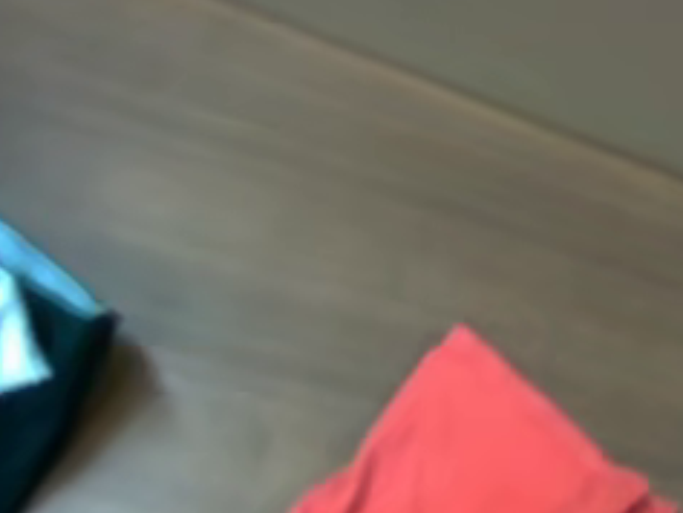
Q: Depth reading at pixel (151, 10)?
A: 0.668 m from the camera.
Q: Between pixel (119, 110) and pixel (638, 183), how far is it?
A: 0.340 m
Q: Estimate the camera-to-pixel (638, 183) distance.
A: About 0.647 m.
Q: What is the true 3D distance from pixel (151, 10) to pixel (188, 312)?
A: 0.222 m
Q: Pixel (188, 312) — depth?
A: It's 0.558 m away.
